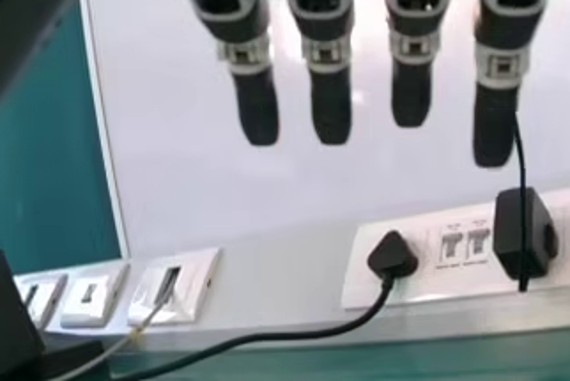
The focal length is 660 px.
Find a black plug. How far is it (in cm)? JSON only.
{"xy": [393, 261], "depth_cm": 53.1}
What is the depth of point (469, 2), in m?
0.57
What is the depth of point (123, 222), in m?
0.81
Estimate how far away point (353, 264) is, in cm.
56.8
